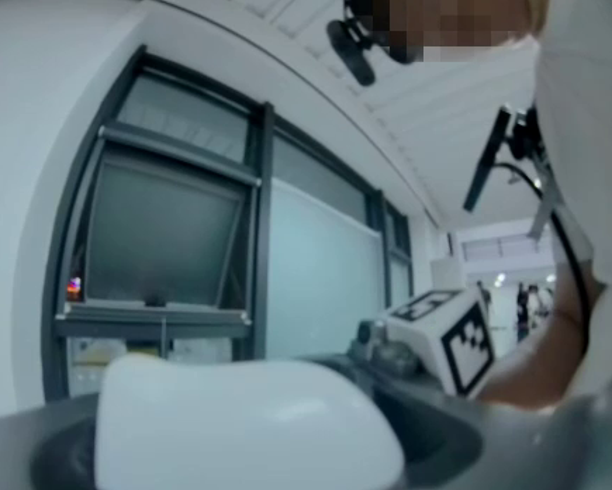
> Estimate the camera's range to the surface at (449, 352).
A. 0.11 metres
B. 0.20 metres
A
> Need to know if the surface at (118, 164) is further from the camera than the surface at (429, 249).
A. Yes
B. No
B
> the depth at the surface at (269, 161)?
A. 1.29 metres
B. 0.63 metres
A
